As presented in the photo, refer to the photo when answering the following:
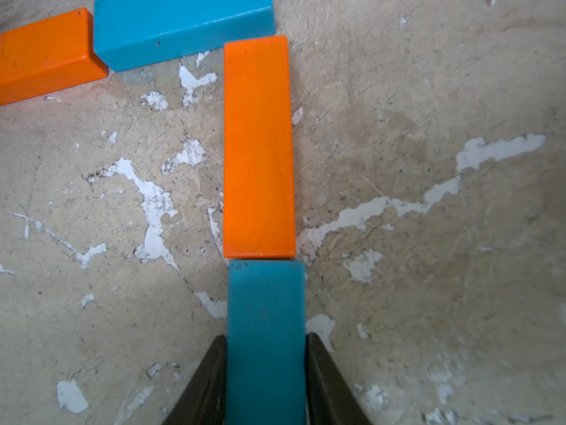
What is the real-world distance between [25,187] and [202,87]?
10.8 cm

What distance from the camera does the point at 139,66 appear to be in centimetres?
12.1

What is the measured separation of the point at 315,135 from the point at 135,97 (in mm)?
97

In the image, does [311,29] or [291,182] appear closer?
[291,182]

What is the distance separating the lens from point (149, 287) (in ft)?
0.349

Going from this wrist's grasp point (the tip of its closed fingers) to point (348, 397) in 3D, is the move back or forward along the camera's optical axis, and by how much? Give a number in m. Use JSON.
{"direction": "back", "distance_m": 0.029}

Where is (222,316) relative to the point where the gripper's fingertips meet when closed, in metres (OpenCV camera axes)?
(-0.020, -0.008, 0.008)

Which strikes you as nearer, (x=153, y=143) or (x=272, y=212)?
(x=272, y=212)

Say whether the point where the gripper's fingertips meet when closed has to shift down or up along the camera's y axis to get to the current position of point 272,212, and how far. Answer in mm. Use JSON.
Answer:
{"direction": "up", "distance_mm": 50}

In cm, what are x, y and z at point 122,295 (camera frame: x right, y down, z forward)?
(-7.6, 3.7, 10.7)

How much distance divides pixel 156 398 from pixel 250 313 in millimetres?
61

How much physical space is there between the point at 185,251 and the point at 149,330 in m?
0.036

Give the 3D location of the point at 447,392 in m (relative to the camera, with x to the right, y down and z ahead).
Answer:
(0.061, 0.063, 0.096)

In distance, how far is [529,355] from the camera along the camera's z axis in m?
0.096

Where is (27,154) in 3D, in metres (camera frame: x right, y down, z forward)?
(-0.141, -0.030, 0.120)

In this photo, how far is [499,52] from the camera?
113 millimetres

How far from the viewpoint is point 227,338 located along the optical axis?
8.6 cm

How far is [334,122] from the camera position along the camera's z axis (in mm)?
113

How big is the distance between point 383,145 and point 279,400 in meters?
0.103

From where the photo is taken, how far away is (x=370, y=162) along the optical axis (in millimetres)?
109

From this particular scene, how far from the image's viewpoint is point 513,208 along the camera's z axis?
10.4cm

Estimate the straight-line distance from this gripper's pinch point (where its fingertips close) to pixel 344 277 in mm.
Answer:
42

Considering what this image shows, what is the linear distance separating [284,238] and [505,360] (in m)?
0.092

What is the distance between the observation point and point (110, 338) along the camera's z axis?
104 millimetres
